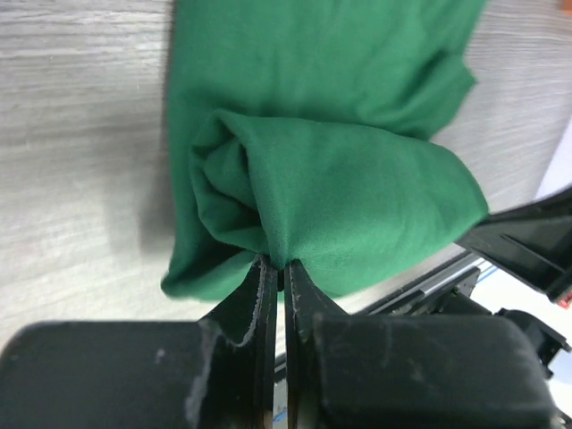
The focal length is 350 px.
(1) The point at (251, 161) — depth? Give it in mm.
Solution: Approximately 150 mm.
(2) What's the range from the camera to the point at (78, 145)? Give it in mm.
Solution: Approximately 156 mm.
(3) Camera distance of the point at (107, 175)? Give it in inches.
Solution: Approximately 6.7 in.
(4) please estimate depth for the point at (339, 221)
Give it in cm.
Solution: Approximately 15.4 cm.
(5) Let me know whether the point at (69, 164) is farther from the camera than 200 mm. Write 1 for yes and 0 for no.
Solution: 0
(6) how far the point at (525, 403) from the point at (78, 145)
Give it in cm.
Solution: Approximately 17.7 cm.
